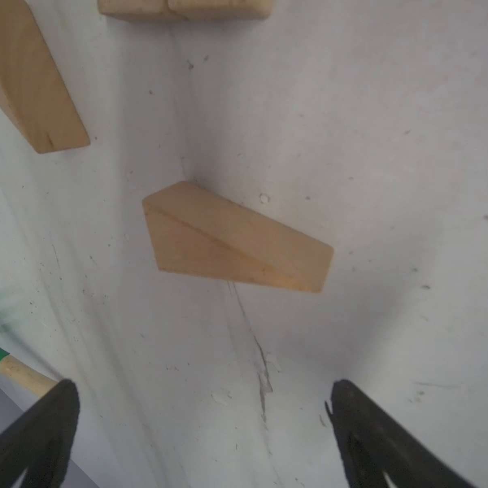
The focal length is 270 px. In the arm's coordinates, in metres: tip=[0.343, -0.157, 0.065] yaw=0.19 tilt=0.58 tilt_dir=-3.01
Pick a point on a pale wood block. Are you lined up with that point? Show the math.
Pale wood block: at (212, 239)
Going straight down, the gripper lands at: (258, 320)
Gap right in the image ≈ -0.007 m
Gap up in the image ≈ 0.049 m
Image right, in the arm's axes = (cos(yaw), sin(yaw)) = (cos(0.19), sin(0.19)) = (0.982, 0.189)
Image up, in the arm's axes = (-sin(yaw), cos(yaw)) = (-0.189, 0.982)
Move = gap right * image right + gap up * image up = -0.007 * (0.982, 0.189) + 0.049 * (-0.189, 0.982) = (-0.016, 0.047) m
Goal = tip + move = (0.343, -0.157) + (-0.016, 0.047) = (0.327, -0.110) m
Distance to move = sqrt((-0.016)^2 + 0.047^2) = 0.050 m
Lined up (within 0.02 m)? 0.050 >= 0.02, so no
